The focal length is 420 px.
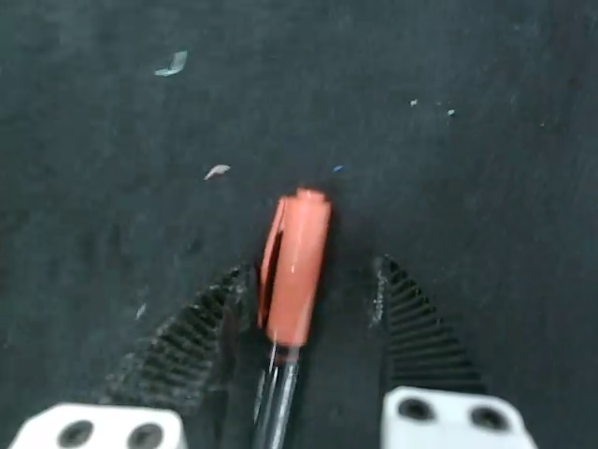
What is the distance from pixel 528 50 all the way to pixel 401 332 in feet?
0.304

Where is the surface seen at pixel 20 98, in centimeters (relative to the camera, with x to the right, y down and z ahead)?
(-7.4, -3.2, 11.5)

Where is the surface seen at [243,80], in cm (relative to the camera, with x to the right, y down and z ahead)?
(-1.4, -3.8, 11.7)

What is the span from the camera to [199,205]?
123 millimetres

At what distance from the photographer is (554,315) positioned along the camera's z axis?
0.449 feet

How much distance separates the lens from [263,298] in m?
0.123

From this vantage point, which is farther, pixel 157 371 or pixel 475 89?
pixel 475 89

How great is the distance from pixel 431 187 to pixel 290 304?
0.180ft

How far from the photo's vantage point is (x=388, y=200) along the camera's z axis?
0.128 metres

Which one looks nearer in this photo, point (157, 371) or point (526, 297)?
point (157, 371)

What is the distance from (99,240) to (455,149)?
10.8cm

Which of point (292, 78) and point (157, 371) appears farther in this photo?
point (292, 78)

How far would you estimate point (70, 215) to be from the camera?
0.394ft

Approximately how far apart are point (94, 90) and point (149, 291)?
5.8 centimetres

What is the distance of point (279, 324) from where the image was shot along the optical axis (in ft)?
0.388

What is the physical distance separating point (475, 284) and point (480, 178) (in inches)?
1.30

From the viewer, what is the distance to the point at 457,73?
0.125m

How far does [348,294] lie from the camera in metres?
0.130

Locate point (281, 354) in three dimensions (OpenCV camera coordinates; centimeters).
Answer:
(-0.3, 3.9, 12.2)

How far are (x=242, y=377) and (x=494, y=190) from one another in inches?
3.71

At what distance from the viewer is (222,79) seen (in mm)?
119
